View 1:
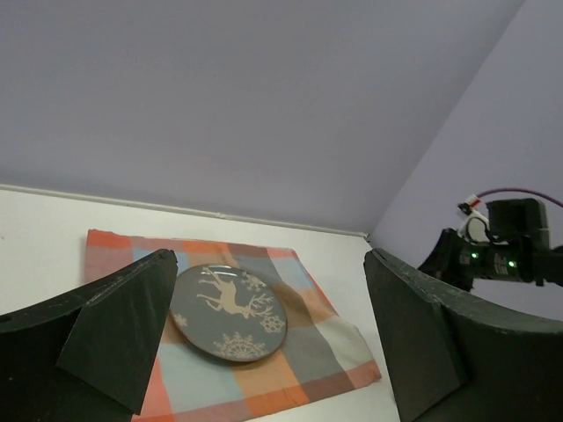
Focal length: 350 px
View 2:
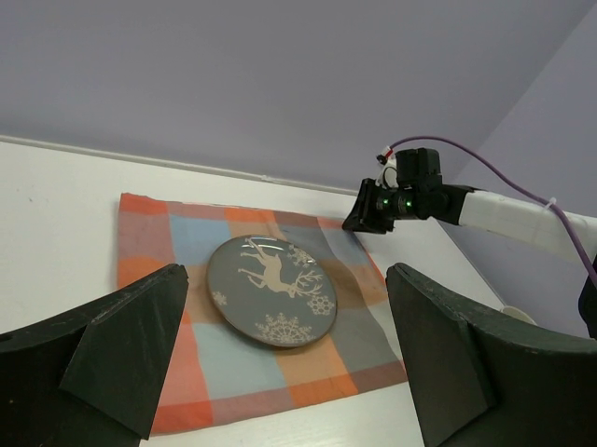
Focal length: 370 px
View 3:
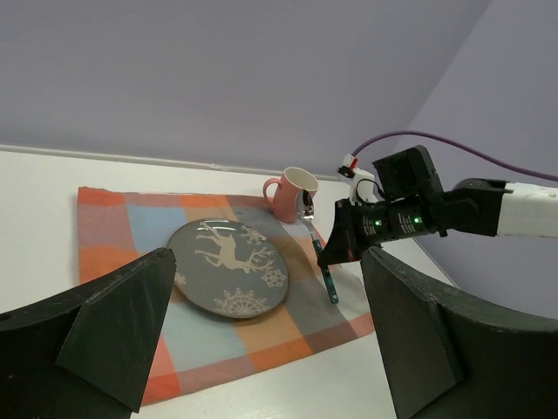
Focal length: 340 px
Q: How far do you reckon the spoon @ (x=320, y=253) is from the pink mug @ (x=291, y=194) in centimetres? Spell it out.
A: Sixteen centimetres.
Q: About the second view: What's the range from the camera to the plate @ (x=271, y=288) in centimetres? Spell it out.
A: Fifty-seven centimetres.
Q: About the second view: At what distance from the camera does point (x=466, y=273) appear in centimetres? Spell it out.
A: Eighty-seven centimetres.
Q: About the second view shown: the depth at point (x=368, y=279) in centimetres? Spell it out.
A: Sixty-eight centimetres.
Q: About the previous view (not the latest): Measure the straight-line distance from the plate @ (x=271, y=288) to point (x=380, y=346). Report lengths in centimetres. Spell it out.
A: Twenty centimetres.
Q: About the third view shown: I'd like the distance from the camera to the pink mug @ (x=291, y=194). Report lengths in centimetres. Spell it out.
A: Seventy centimetres.
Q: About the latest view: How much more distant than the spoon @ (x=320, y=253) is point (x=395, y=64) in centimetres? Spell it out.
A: Twenty-four centimetres.
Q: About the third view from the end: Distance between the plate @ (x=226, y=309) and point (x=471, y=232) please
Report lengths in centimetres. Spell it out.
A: Forty-three centimetres.
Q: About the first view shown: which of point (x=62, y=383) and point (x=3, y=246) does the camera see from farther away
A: Point (x=3, y=246).
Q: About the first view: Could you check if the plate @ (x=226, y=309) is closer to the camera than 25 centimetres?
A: No.
